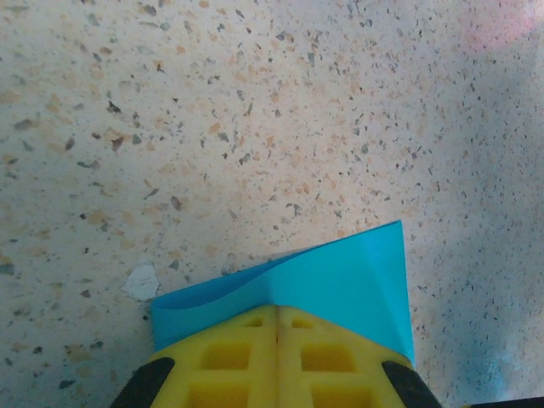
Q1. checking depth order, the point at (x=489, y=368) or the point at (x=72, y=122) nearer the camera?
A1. The point at (x=72, y=122)

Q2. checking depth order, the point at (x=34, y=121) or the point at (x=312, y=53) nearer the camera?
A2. The point at (x=34, y=121)

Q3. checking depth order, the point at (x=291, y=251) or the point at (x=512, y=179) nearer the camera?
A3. The point at (x=291, y=251)

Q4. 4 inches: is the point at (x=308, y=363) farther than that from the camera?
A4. Nope

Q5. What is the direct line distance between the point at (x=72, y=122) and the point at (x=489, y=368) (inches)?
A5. 8.3 inches

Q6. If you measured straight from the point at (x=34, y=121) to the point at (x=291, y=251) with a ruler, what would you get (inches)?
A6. 2.8 inches

